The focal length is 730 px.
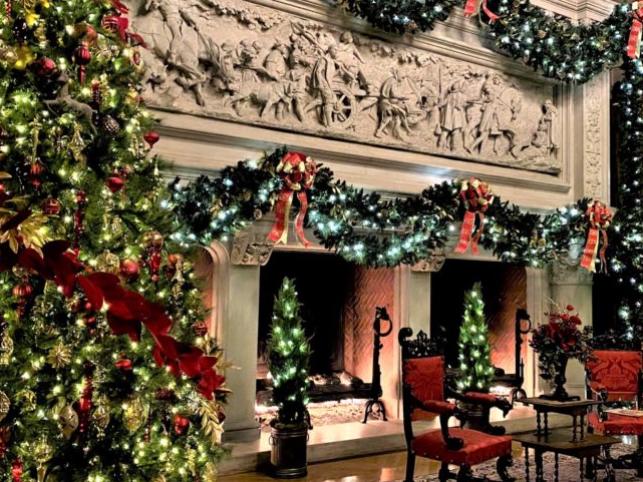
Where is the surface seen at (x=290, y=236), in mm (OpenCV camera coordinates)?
(-303, -41, 7282)

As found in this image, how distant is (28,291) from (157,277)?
563 millimetres

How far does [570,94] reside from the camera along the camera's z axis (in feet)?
31.0

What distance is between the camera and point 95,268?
9.70 ft

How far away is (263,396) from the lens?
8297 millimetres

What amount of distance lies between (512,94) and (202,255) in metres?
4.46

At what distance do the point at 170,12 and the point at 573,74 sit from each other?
16.5ft

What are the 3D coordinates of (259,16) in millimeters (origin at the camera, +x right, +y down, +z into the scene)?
(-596, -2176, 7080)

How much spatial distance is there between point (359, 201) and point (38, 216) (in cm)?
458

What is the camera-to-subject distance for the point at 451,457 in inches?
177

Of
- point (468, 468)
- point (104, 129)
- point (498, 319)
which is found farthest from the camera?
point (498, 319)

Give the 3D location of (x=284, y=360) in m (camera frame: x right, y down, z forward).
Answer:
(-0.33, 1.07, 6.61)

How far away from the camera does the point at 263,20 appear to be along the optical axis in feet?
23.3

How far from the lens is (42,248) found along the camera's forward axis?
2393mm

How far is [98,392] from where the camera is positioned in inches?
115

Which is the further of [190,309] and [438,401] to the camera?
[438,401]

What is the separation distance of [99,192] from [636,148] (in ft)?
27.4

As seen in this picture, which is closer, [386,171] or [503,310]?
[386,171]

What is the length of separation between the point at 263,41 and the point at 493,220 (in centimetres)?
306

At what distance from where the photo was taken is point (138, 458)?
9.83 ft

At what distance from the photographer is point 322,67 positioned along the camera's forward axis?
740 centimetres

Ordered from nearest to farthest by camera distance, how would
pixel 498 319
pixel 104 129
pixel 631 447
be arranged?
pixel 104 129 → pixel 631 447 → pixel 498 319
